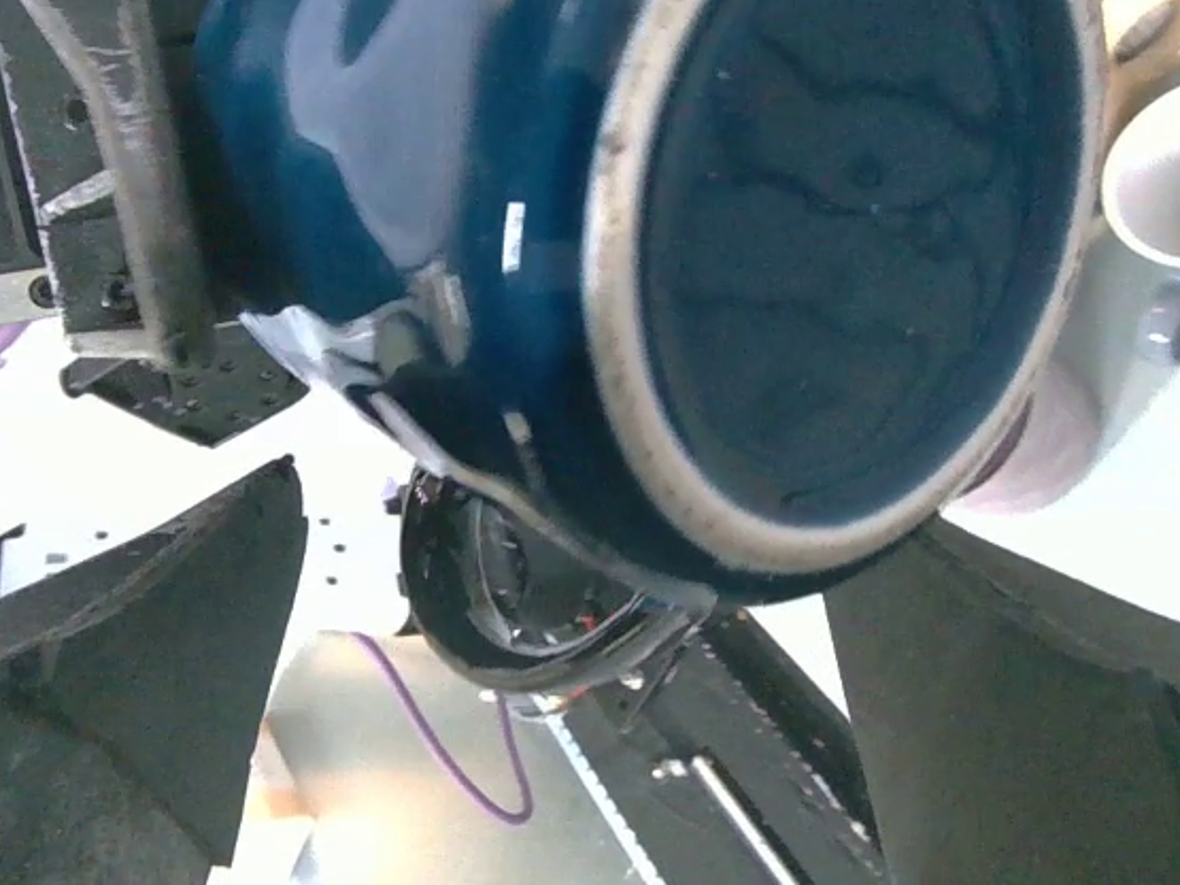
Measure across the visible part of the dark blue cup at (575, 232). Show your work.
Physical span: about 8.5 cm
Edges: (230, 232), (1083, 232)
Apparent span = 1083 - 230 = 853 px
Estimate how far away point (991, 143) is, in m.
0.077
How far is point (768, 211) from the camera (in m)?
0.068
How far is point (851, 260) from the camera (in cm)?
7.4
